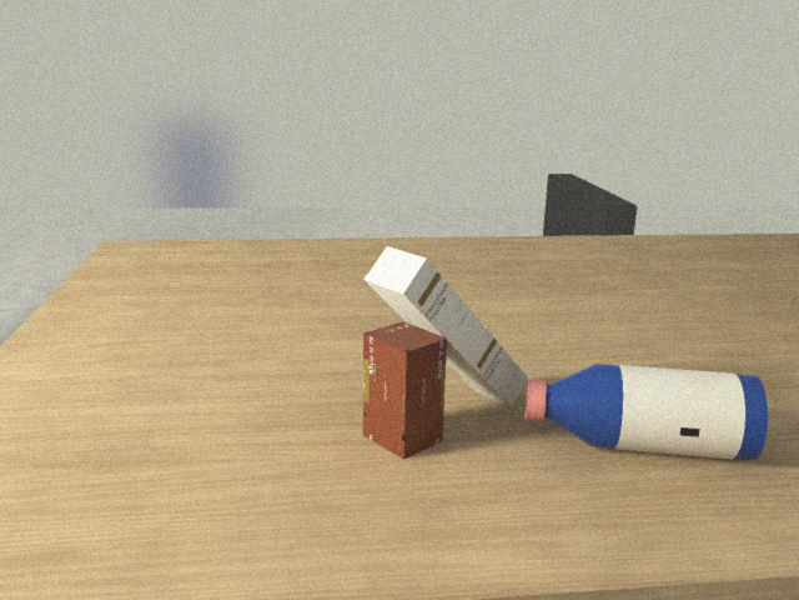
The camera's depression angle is 19 deg.
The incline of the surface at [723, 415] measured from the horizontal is 65 deg.
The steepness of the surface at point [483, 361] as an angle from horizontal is 90 deg.
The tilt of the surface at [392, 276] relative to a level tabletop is 45 deg.
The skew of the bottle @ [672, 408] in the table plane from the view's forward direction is 82 deg.
